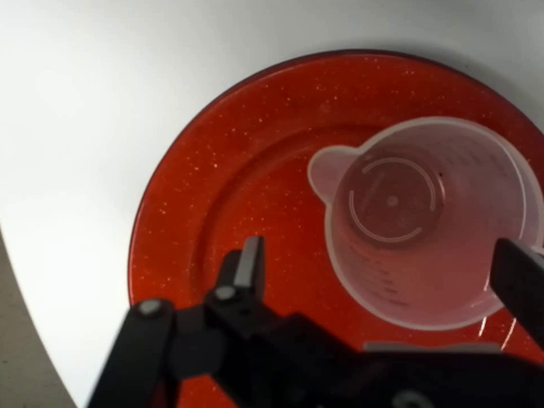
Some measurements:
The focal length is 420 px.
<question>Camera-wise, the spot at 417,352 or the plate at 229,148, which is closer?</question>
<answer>The spot at 417,352</answer>
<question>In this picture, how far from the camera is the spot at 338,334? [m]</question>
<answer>0.260 metres</answer>
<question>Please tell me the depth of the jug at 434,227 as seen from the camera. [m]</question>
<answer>0.232 metres</answer>
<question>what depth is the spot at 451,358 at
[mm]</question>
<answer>93 millimetres</answer>
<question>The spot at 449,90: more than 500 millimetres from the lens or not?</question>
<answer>Nope</answer>
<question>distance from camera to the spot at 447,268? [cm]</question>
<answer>21.2 centimetres</answer>
